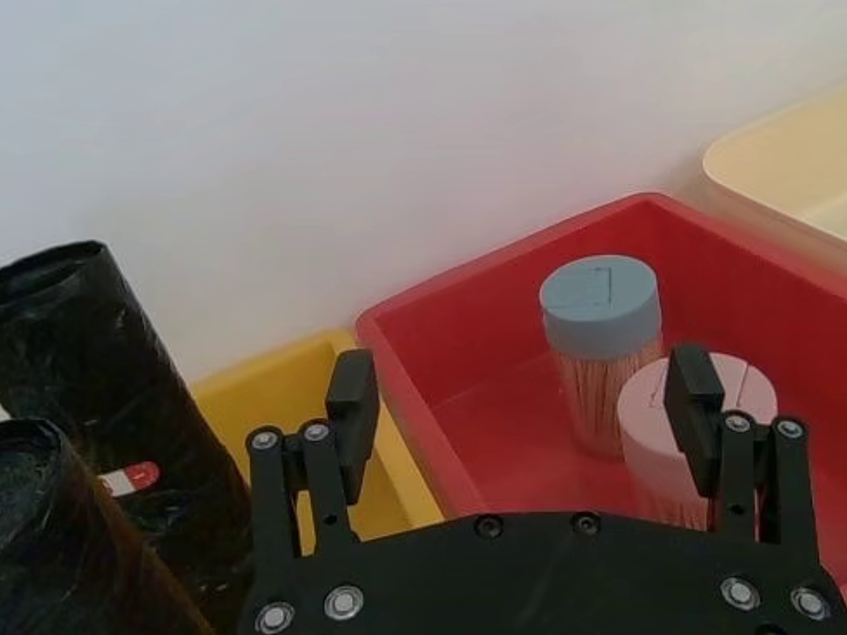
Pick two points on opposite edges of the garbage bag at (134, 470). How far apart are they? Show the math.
Physical size ≈ 15.5 cm
Opposite edges: (12, 264), (231, 634)
Apparent size = √((231 − 12)² + (634 − 264)²) = 430 px
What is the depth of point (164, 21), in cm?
26.3
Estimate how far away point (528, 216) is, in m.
0.38
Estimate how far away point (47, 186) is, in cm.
26.2
